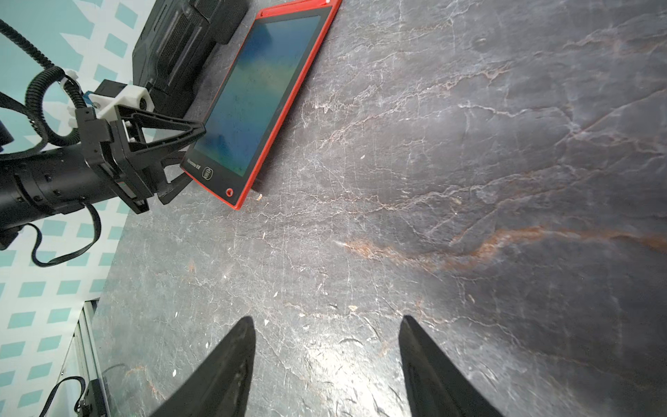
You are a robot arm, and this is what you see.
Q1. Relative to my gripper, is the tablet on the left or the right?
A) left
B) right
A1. A

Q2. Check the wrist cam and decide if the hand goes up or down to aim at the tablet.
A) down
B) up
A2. B

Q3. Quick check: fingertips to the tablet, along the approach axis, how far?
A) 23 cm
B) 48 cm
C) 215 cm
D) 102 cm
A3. A

